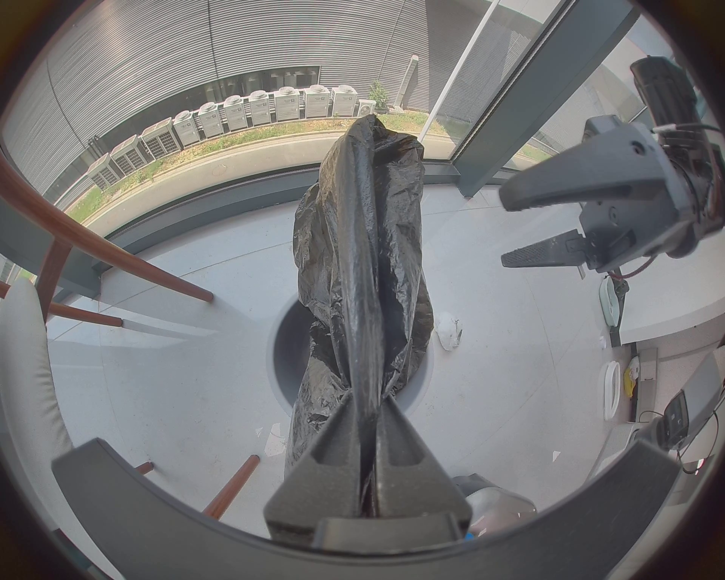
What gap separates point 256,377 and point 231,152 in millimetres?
588

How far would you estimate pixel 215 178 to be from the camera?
450mm

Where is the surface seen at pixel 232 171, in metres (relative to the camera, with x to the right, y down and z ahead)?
(-0.383, -0.348, 0.457)

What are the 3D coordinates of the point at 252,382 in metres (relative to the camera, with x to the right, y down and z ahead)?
(-0.260, 0.220, 0.401)

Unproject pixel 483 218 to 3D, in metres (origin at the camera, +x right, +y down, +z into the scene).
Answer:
(0.518, -0.305, 0.727)

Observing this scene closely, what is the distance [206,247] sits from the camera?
457mm

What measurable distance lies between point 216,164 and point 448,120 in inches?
29.30

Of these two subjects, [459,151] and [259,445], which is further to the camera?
[459,151]

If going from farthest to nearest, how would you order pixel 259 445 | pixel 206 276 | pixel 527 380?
pixel 527 380 → pixel 206 276 → pixel 259 445

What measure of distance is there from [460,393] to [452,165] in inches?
34.16

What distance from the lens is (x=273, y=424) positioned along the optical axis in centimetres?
38.4

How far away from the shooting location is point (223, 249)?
46.8cm

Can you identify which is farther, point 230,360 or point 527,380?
point 527,380

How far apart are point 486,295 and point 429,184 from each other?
483 mm

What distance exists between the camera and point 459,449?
0.45 m

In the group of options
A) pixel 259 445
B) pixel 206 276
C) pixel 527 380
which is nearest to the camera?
pixel 259 445

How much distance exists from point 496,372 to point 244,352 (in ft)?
2.46

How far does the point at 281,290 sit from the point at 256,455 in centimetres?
42.2

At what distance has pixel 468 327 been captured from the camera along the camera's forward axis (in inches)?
22.18

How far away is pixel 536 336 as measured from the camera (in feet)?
2.06

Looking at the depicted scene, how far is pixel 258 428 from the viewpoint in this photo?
37.3 centimetres

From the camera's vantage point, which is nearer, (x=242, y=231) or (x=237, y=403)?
(x=237, y=403)

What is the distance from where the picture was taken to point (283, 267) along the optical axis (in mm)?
493
